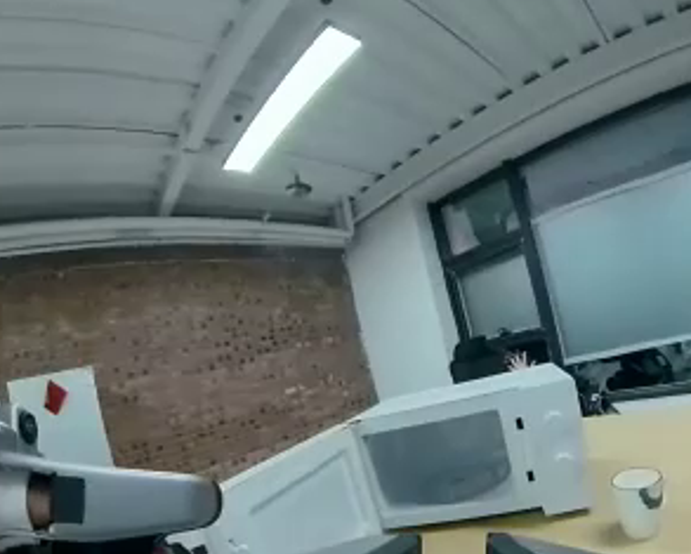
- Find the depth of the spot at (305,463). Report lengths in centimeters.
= 50.3
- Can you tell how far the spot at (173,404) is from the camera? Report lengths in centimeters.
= 276.4
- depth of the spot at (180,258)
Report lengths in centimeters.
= 322.2
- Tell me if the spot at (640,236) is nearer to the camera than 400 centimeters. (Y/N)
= Y
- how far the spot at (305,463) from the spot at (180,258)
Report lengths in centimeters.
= 307.8
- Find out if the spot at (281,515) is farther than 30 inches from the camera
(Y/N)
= N
